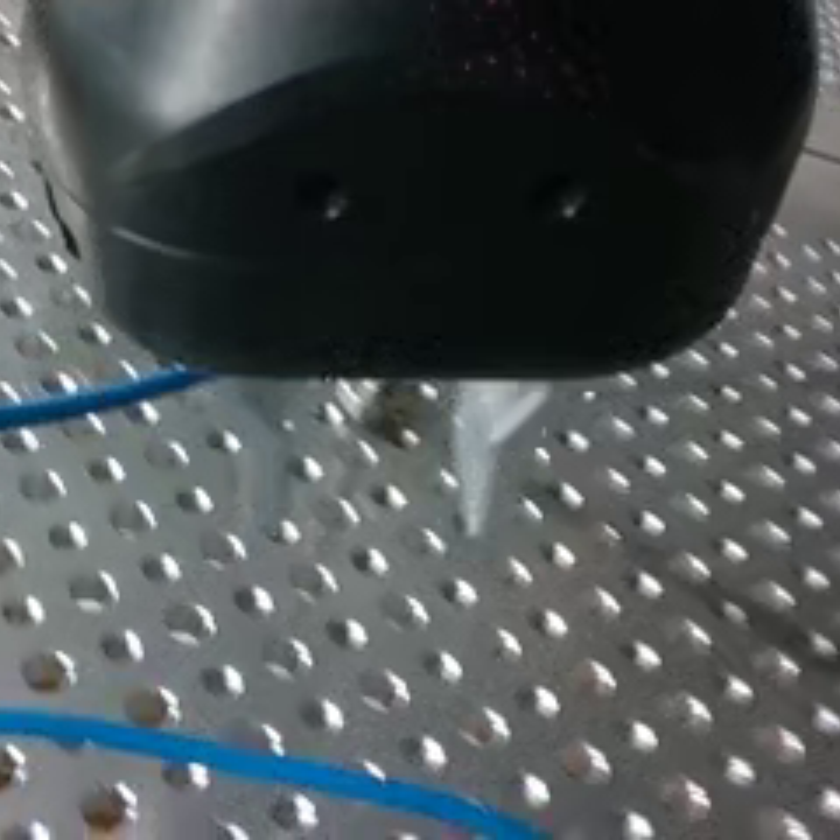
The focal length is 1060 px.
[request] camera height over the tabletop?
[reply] The camera is 17.5 centimeters above the tabletop.
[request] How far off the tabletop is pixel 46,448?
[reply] Pixel 46,448 is 0.0 centimeters above the tabletop.
